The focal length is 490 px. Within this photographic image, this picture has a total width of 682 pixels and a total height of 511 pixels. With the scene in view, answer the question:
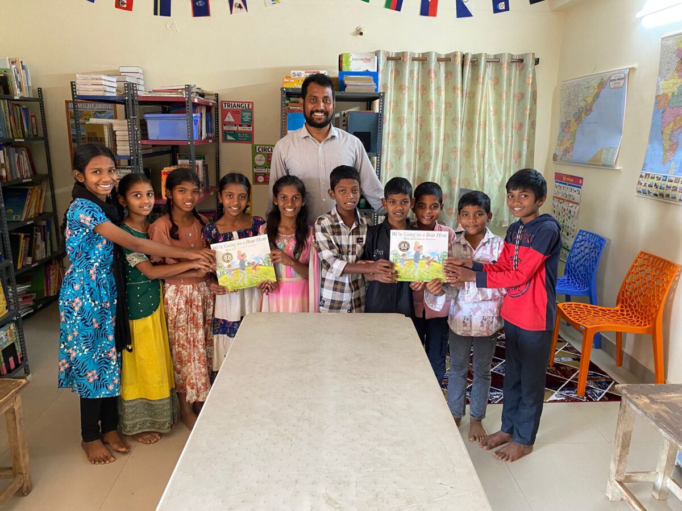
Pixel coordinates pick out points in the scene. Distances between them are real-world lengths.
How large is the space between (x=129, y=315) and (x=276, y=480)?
1458mm

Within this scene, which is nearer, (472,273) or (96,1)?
(472,273)

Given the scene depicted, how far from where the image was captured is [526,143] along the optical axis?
4254mm

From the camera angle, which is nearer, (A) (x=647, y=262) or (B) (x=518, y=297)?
(B) (x=518, y=297)

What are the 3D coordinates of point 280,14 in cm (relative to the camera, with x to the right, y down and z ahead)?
(-50, -200, 405)

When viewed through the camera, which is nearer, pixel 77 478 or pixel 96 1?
pixel 77 478

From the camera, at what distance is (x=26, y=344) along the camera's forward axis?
3576 millimetres

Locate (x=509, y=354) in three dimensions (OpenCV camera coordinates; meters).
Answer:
(0.77, 0.45, 2.23)

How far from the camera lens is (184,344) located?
2367 millimetres

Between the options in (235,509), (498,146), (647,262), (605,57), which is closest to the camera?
(235,509)

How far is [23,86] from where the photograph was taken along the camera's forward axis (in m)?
3.91

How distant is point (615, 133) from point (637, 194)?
0.50 m

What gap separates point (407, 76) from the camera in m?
4.05

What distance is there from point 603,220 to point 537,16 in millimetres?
1871

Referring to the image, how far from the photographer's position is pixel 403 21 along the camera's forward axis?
13.5 ft

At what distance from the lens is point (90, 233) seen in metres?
2.02

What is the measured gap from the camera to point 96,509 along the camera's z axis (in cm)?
195

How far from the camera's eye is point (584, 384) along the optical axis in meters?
2.91

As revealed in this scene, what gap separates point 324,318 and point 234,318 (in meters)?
0.61

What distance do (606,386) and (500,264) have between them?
1551mm

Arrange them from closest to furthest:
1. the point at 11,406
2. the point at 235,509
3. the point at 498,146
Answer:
the point at 235,509 < the point at 11,406 < the point at 498,146

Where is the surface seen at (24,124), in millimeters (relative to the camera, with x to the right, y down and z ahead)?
(-2594, -1077, 4004)

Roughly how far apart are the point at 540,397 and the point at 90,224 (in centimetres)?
207
